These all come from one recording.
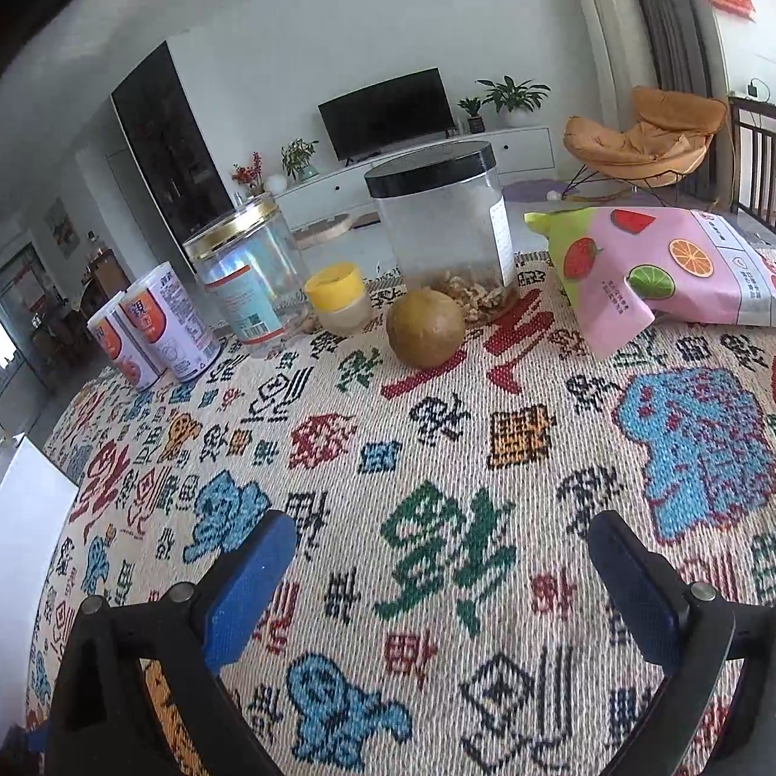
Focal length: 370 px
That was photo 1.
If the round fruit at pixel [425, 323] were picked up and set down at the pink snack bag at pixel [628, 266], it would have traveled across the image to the right.
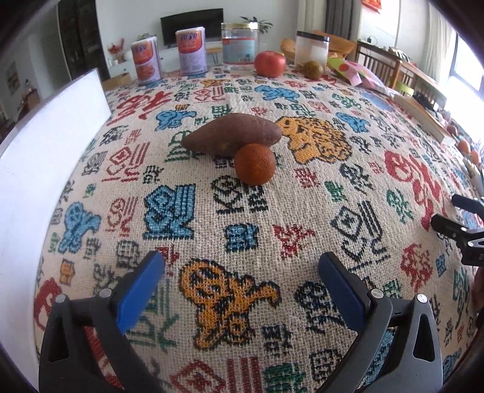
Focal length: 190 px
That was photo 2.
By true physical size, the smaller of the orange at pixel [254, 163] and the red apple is the orange.
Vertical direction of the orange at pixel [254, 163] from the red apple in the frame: down
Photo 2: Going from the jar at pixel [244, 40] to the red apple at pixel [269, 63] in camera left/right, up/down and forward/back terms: 4.9 cm right, 7.9 cm down and 0.3 cm back.
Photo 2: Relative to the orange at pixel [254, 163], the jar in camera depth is farther.
